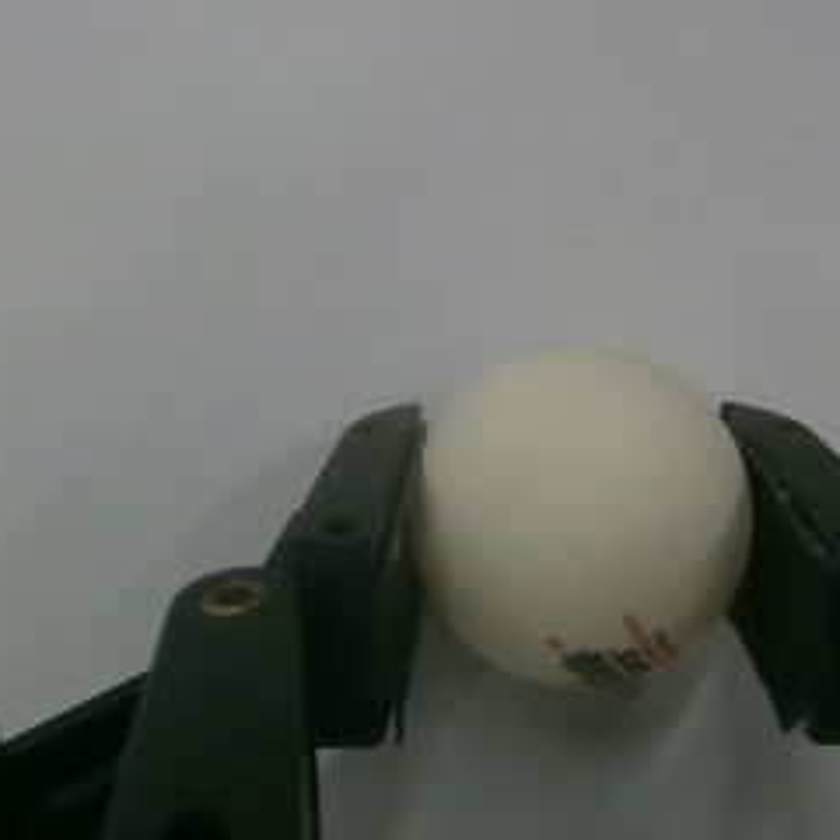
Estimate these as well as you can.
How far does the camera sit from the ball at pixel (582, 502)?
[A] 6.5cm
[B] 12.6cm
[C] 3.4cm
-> A
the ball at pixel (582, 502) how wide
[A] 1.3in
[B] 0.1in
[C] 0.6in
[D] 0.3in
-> A
